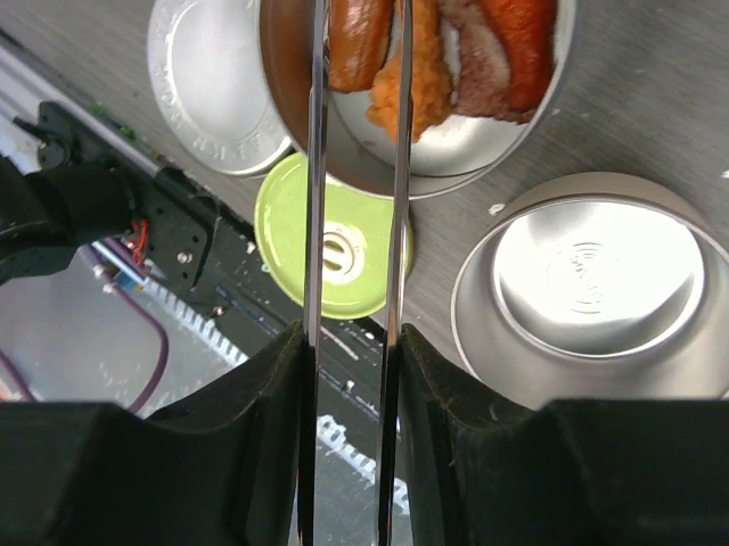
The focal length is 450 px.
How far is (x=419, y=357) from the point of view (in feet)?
0.352

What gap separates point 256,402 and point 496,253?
0.634ft

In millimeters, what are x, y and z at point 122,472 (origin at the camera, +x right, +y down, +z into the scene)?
(-20, 16, 37)

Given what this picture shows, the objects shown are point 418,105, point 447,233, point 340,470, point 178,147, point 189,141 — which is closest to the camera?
point 418,105

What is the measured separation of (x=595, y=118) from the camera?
0.212 m

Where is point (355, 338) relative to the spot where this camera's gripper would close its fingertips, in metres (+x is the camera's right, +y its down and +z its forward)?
(0.000, 0.027, 0.181)

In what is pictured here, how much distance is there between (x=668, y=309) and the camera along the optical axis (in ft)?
0.732

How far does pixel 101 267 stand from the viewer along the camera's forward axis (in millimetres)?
441

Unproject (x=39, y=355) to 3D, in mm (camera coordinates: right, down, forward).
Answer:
(-420, 102, 583)

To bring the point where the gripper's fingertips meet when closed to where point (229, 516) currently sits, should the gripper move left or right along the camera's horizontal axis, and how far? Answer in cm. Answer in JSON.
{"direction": "left", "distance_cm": 1.6}

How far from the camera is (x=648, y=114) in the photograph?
0.202 meters

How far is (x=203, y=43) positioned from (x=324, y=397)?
0.270 meters

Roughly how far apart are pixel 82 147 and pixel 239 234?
168 mm

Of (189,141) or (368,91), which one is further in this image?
(189,141)

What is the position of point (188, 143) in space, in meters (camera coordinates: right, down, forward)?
(-0.120, -0.095, 0.315)

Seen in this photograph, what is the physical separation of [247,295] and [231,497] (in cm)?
31.1

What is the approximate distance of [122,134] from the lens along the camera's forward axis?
364mm

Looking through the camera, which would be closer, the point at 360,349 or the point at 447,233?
the point at 447,233

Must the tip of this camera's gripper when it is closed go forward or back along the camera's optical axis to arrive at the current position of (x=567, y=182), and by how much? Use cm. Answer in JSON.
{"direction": "forward", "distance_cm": 5.2}

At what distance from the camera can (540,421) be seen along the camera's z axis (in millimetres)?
38

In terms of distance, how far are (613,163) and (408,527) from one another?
1.061 feet

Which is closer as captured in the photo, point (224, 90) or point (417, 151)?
point (417, 151)

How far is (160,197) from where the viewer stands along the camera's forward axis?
0.358m

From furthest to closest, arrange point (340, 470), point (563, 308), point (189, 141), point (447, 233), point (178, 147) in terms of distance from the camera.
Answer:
point (340, 470) > point (178, 147) > point (189, 141) > point (447, 233) > point (563, 308)

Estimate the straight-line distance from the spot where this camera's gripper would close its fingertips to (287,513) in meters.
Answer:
0.063

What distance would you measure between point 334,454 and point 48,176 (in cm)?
31.2

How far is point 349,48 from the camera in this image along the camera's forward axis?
23.0 cm
